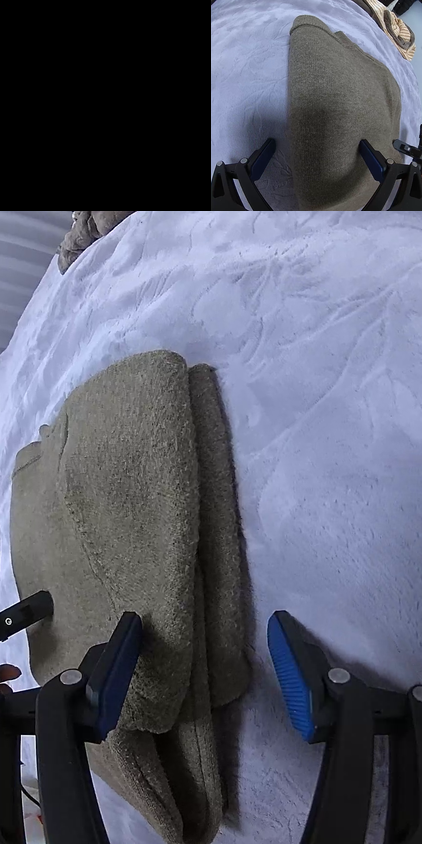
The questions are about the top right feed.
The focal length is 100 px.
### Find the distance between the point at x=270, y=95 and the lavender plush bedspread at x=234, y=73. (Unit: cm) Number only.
5

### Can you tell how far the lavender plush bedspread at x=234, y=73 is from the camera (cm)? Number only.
8

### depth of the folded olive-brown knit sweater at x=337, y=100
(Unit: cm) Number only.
8

